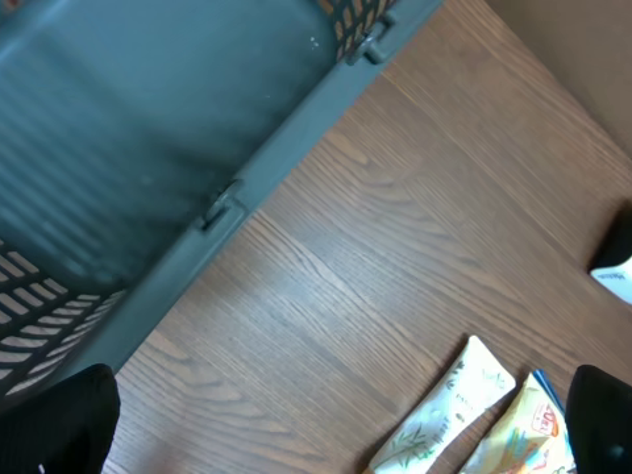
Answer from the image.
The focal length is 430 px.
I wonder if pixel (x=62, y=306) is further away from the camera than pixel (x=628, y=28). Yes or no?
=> No.
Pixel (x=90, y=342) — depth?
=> 0.16 metres.
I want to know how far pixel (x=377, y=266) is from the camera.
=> 0.48 metres.
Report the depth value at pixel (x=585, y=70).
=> 0.50 metres.
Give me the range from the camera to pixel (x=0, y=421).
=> 0.07 metres.
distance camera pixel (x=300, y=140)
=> 0.18 metres.
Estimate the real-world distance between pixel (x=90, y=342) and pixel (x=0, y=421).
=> 0.10 metres.
